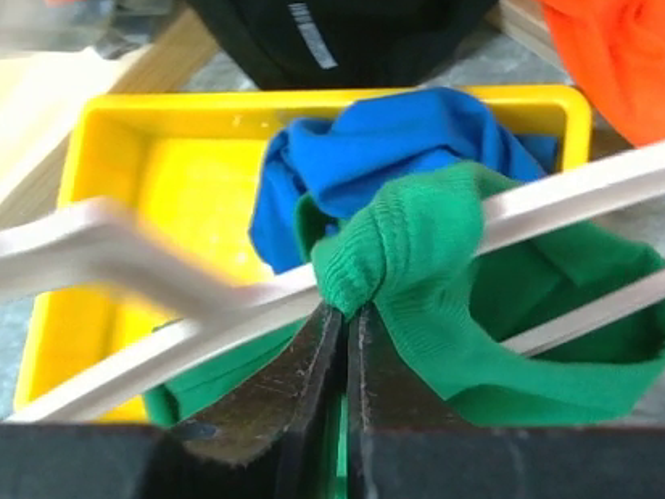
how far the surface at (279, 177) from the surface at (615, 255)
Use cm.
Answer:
24.2 centimetres.
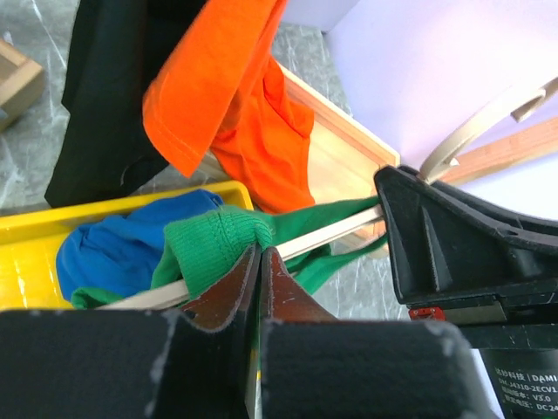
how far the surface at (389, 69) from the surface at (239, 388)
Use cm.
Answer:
77.5 centimetres.
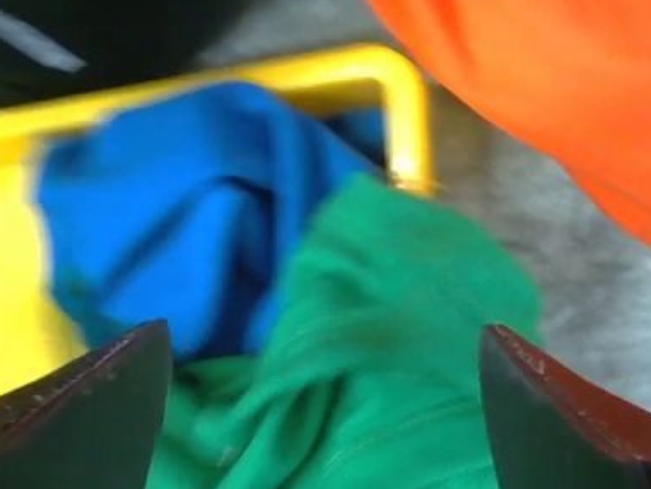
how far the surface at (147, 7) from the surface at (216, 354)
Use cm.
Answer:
15.9 centimetres.
